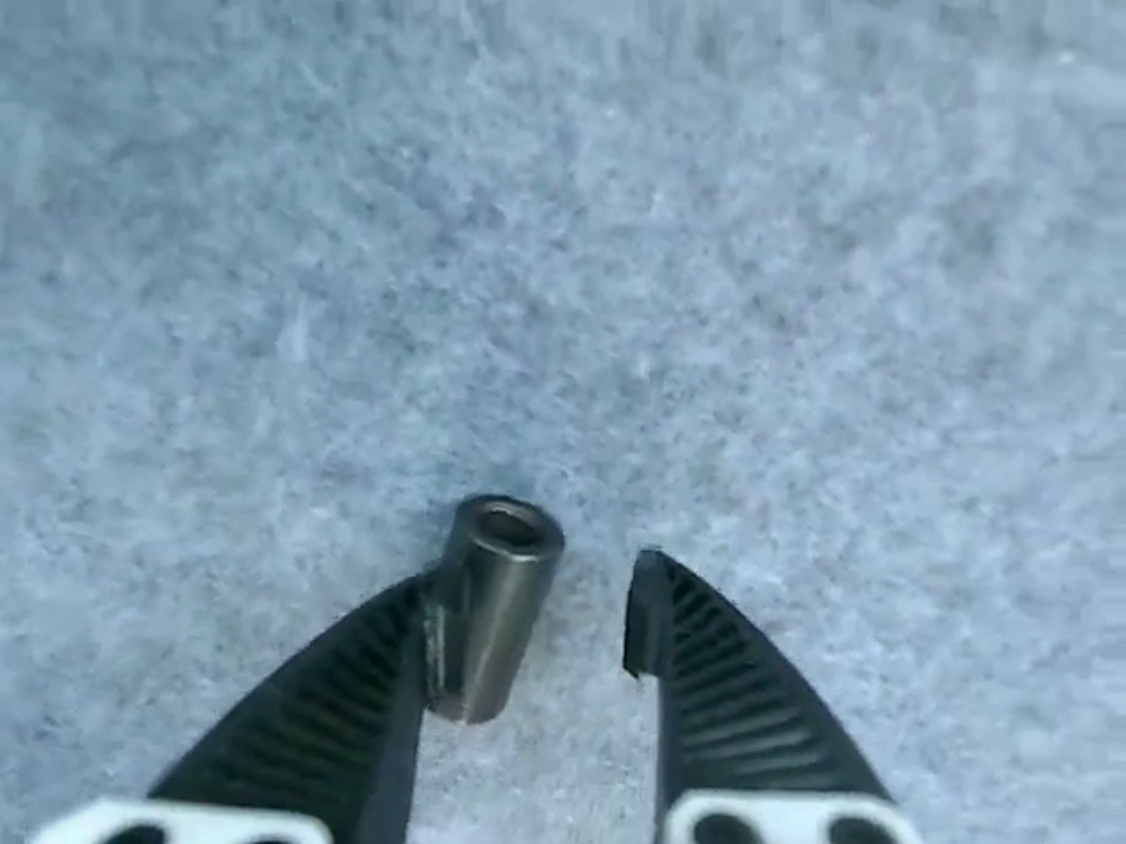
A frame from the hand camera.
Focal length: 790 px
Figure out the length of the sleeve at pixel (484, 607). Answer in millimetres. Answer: Looks like 34 mm.
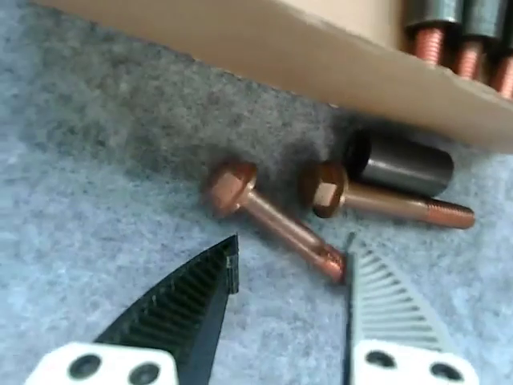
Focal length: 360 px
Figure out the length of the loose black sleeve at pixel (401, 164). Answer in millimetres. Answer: Looks like 36 mm.
